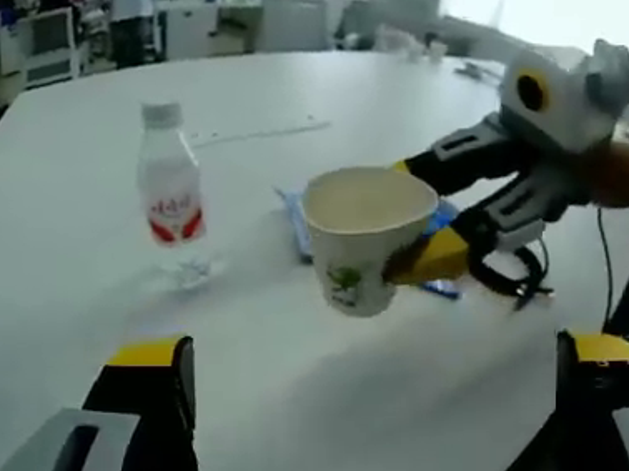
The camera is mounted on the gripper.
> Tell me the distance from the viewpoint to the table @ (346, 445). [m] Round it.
0.20 m
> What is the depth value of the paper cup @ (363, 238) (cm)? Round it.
18 cm
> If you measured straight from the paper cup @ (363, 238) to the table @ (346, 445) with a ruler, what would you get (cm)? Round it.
16 cm
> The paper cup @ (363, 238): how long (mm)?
92 mm
